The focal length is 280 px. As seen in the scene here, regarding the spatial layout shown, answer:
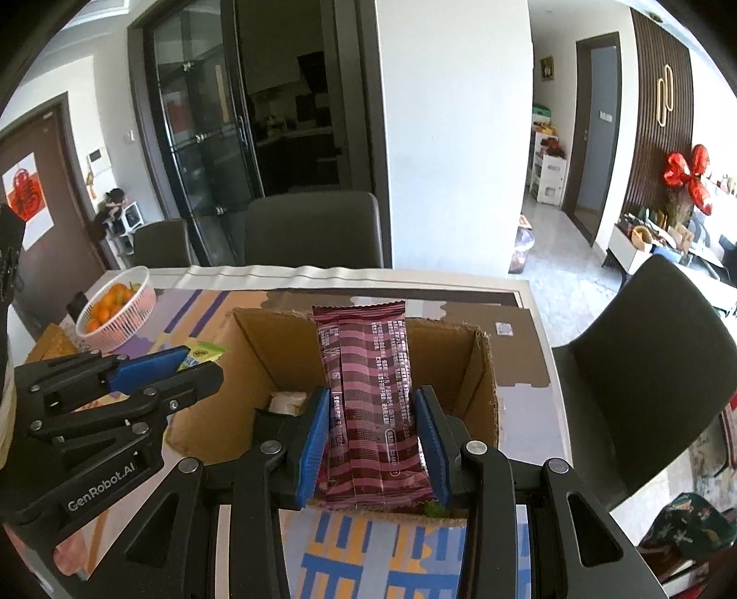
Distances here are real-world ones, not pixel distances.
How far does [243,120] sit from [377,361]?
1.569 metres

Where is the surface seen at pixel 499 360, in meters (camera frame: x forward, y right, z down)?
(0.374, 0.181, 0.061)

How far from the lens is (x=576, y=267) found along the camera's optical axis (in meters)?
1.774

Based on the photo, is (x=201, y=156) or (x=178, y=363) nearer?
(x=178, y=363)

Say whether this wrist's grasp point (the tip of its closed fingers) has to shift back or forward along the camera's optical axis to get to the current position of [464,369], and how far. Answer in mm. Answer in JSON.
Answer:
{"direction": "forward", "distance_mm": 123}

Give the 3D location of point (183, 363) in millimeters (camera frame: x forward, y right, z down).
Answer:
(142, -114, 28)

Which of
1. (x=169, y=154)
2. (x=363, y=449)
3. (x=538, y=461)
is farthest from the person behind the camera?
(x=169, y=154)

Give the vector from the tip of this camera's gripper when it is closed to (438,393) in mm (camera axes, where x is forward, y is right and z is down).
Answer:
(162, 69, 45)

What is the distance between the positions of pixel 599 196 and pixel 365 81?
8.830 ft

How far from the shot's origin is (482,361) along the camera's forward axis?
20.2cm

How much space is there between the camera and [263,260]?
0.700 meters

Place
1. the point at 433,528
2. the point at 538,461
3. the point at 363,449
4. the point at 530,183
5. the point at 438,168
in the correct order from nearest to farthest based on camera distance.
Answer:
the point at 363,449
the point at 433,528
the point at 538,461
the point at 438,168
the point at 530,183

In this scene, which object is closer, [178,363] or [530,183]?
[178,363]

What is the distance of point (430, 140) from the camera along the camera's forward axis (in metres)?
0.972

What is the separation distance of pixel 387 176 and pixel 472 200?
385 mm

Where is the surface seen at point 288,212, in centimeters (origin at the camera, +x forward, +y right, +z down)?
(65.1, -21.0, -26.1)

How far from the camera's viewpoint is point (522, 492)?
6.1cm

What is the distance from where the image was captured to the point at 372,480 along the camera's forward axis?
0.335ft

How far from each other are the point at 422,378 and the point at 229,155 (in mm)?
1640

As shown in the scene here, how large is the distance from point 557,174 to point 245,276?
3.345 metres

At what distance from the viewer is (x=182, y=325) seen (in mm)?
482

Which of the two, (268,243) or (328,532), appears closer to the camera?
(328,532)

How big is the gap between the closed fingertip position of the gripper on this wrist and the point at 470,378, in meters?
0.139

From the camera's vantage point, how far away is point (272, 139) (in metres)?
2.757

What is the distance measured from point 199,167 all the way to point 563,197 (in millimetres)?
3515

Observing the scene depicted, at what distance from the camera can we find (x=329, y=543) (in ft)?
0.717

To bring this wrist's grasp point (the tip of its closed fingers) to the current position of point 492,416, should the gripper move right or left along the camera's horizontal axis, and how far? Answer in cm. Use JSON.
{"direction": "right", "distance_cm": 7.6}
